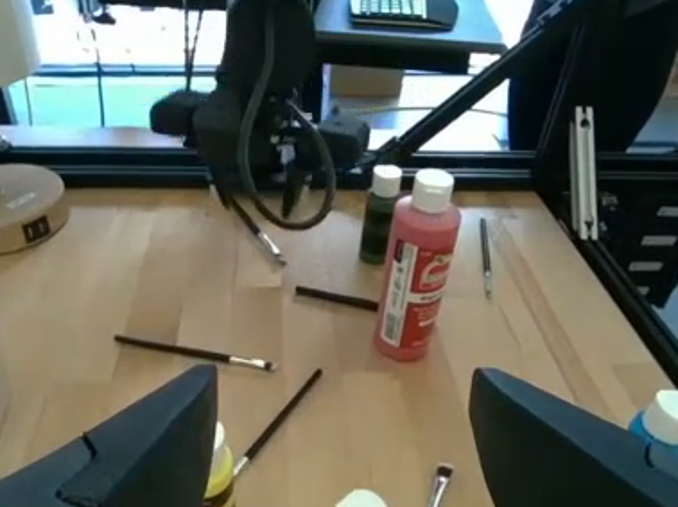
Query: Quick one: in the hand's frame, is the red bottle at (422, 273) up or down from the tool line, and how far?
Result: down: 8.1 cm
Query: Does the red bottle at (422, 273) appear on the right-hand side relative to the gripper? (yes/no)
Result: yes
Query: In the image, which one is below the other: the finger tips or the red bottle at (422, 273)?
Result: the finger tips
